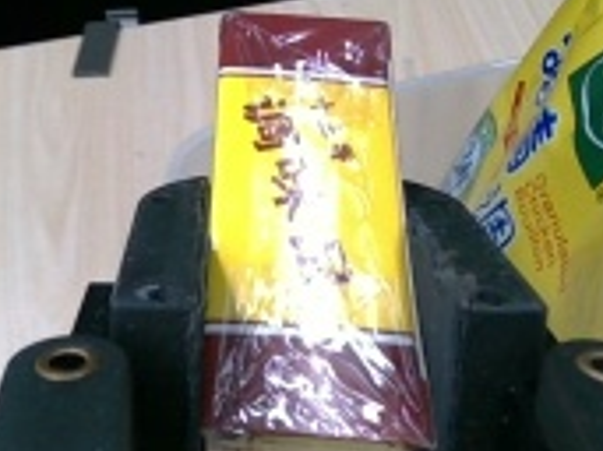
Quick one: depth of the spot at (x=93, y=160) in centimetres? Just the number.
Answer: 37.9
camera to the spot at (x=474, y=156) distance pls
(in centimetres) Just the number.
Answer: 24.9
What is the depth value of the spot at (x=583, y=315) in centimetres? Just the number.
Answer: 17.3
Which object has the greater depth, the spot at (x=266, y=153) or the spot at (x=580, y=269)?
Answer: spot at (x=580, y=269)
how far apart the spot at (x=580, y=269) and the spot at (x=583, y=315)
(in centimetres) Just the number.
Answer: 1.1
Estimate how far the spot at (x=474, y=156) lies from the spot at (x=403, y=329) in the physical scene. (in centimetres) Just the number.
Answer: 17.2
